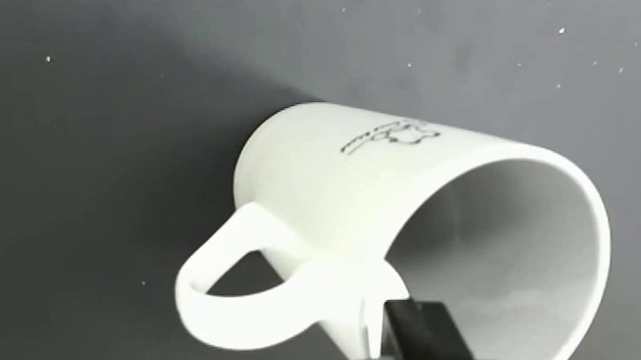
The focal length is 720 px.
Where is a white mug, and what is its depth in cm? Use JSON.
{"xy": [397, 206], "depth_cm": 18.4}
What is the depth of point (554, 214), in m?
0.220
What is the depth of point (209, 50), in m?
0.275
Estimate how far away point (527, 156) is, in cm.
19.0
